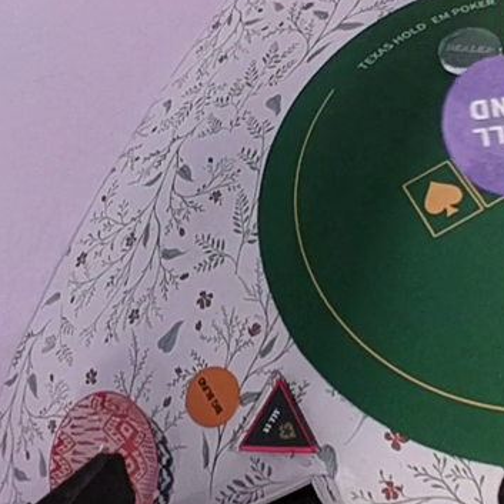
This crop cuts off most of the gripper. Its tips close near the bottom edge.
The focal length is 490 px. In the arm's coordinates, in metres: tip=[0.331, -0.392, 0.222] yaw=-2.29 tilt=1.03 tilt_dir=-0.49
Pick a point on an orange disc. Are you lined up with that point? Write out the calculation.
Orange disc: at (212, 401)
Where the gripper would land if lowered straight down: (442, 491)
Offset right in the image ≈ -0.169 m
Offset up in the image ≈ 0.071 m
Image right, in the arm's axes = (cos(yaw), sin(yaw)) = (cos(-2.29), sin(-2.29)) = (-0.659, -0.752)
Image up, in the arm's axes = (-sin(yaw), cos(yaw)) = (0.752, -0.659)
Move = offset right * image right + offset up * image up = -0.169 * (-0.659, -0.752) + 0.071 * (0.752, -0.659) = (0.165, 0.080) m
Goal = tip + move = (0.331, -0.392) + (0.165, 0.080) = (0.496, -0.312) m
Length of the move = sqrt(0.165^2 + 0.080^2) = 0.183 m
Lined up (within 0.02 m)? 0.183 >= 0.02, so no
